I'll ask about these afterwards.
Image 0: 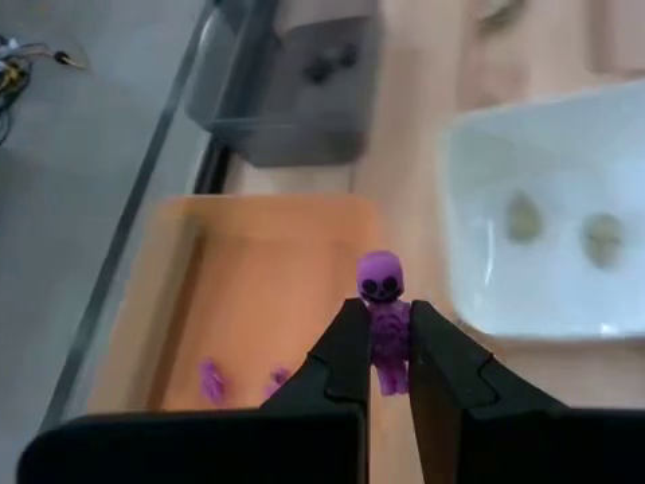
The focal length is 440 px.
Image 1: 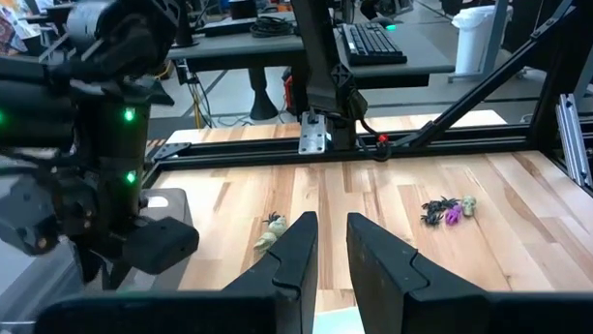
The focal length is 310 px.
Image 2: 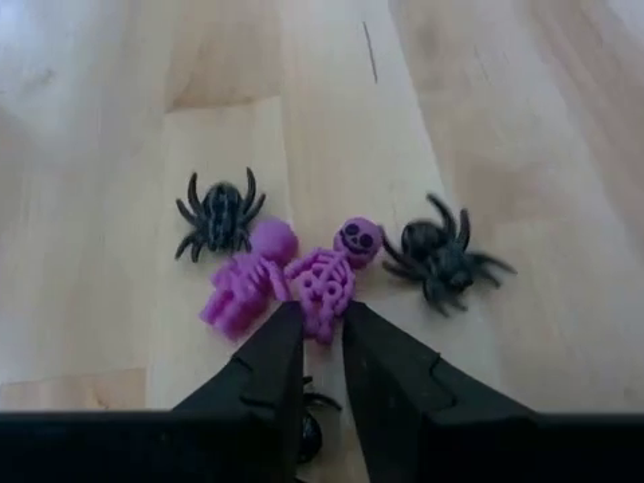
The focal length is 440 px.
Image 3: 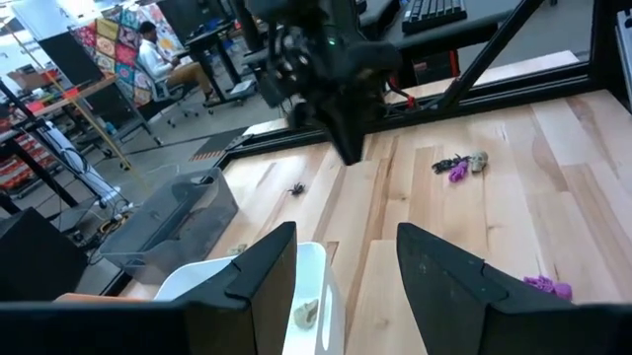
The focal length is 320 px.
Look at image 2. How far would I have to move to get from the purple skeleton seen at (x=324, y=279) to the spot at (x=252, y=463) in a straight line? 0.07 m.
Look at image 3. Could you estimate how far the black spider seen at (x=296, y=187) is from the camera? 0.57 m.
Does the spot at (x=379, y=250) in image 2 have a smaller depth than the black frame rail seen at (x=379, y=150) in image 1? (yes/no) Yes.
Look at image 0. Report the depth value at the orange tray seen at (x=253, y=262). 0.38 m.
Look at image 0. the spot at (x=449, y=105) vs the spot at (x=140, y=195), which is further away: The spot at (x=140, y=195).
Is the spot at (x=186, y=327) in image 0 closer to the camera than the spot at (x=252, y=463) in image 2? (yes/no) No.
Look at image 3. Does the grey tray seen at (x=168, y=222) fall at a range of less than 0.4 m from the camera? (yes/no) No.
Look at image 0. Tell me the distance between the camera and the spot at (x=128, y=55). 2.14 m.
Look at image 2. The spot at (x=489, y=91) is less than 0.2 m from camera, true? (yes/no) Yes.
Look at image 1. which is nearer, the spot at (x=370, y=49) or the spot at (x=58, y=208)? The spot at (x=58, y=208).
